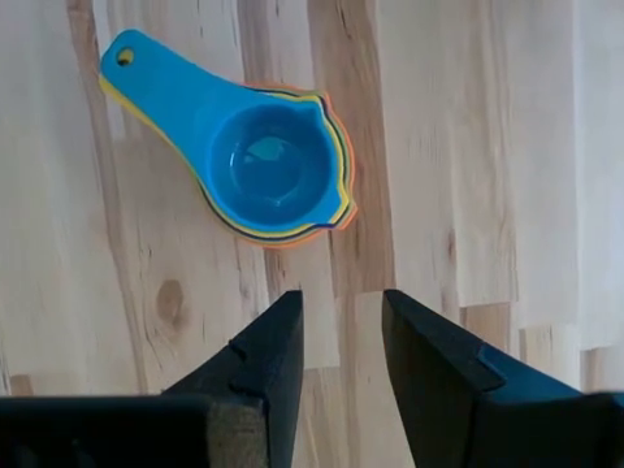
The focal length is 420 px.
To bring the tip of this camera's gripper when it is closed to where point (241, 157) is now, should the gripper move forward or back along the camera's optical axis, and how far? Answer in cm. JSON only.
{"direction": "forward", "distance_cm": 11.6}

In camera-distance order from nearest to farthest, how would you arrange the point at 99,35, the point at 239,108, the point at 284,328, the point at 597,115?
the point at 284,328 < the point at 239,108 < the point at 99,35 < the point at 597,115

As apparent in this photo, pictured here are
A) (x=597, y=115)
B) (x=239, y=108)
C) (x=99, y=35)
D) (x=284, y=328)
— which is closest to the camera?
(x=284, y=328)

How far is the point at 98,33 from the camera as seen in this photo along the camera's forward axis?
261 mm

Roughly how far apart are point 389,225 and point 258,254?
0.300ft

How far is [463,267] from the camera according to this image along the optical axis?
0.297 meters

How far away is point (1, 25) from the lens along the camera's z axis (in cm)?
25.5

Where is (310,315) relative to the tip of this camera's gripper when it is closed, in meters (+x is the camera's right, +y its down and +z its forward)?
(-0.011, 0.037, 0.182)

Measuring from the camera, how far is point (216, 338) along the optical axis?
0.287 metres

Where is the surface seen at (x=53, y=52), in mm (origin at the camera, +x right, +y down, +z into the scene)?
(-161, -113, 259)

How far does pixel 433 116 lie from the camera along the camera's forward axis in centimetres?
28.4

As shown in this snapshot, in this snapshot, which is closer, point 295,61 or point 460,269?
point 295,61

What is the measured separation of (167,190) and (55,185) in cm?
7.1

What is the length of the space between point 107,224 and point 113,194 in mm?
20

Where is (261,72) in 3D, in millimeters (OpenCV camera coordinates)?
(-32, -104, 272)

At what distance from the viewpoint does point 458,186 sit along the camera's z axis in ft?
0.953

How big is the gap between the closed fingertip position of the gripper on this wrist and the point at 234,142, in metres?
0.135

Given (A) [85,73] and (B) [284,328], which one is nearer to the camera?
(B) [284,328]

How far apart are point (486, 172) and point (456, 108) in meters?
0.048

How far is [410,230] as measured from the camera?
0.291 meters

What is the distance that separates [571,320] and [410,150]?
174 millimetres

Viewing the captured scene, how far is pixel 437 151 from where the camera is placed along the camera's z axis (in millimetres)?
287

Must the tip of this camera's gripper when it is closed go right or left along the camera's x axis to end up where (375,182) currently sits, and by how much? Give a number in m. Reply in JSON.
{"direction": "right", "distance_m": 0.033}

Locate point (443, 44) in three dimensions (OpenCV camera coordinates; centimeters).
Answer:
(8.8, -12.6, 28.0)

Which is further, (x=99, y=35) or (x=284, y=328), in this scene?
(x=99, y=35)

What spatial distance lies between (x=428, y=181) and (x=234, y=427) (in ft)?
0.879

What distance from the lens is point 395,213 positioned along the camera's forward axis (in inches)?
11.36
